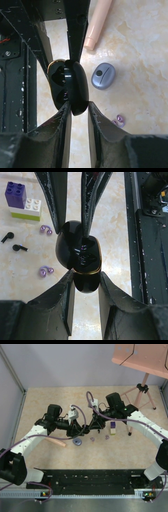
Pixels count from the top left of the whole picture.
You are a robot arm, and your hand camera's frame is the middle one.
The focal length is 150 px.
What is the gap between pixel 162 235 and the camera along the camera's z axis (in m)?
0.43

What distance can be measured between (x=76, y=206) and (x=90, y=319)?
11.26 inches

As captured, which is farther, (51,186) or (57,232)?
(57,232)

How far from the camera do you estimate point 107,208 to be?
0.43m

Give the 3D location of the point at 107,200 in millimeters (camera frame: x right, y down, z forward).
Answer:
(69, -162, 444)

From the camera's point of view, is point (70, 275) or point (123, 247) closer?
point (70, 275)

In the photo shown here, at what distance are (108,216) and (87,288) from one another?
34.1cm

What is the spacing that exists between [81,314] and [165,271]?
24.7 cm

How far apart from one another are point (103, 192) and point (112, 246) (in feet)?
0.58

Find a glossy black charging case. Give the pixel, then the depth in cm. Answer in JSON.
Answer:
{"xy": [79, 254], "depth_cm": 11.2}

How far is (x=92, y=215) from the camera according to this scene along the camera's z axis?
0.400 feet

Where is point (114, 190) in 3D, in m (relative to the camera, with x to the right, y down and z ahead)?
(0.094, -0.201, 0.465)

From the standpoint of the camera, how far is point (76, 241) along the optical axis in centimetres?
11.7

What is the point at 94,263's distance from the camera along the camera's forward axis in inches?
4.35

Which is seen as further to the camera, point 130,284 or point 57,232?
point 130,284

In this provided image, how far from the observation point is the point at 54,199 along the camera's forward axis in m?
0.11

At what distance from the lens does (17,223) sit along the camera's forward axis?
13.94 inches

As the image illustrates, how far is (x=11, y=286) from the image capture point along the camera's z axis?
301mm
